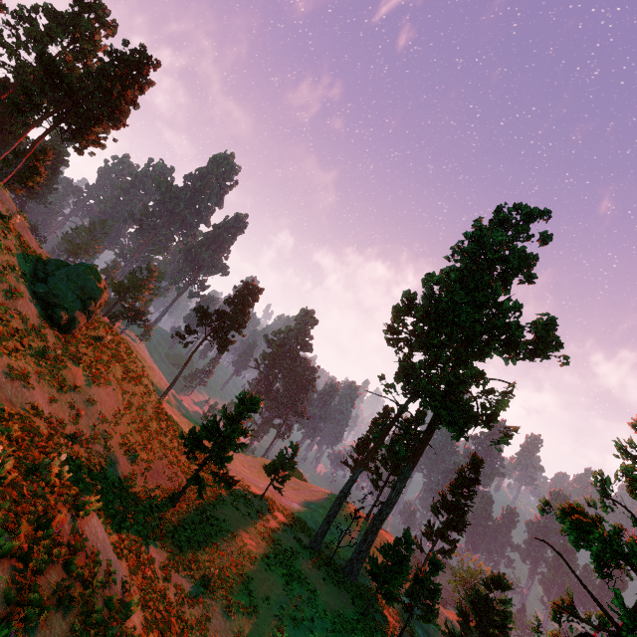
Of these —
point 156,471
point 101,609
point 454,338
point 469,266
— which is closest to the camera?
point 101,609

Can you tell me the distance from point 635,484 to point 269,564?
20042 mm

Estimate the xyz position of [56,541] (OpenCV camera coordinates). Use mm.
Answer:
(-6282, 5352, 7629)

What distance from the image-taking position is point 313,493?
47000 millimetres

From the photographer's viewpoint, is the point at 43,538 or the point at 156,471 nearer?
the point at 43,538

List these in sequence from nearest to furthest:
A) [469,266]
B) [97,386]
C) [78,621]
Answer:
[78,621], [97,386], [469,266]

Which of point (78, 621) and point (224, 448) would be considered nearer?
point (78, 621)

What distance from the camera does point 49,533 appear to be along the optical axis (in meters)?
7.39

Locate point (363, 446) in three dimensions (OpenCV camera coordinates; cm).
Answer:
(759, 2145, 5341)

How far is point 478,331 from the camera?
98.1 ft

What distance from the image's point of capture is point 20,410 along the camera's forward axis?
12008 mm

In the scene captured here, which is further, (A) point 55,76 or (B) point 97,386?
(A) point 55,76

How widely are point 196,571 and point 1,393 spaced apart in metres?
13.5

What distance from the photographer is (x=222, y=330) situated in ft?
180

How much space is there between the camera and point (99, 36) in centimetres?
4656

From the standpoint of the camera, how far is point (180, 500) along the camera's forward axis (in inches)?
864

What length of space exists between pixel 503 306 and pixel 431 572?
71.1 feet

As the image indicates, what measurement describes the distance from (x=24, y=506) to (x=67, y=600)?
2267 millimetres

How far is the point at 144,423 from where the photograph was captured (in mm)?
22734

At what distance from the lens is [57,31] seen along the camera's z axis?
142 feet

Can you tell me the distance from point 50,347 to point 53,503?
37.1 ft

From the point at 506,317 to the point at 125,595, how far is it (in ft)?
102

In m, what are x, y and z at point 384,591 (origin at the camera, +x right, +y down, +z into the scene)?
(4.53, 18.70, 21.80)
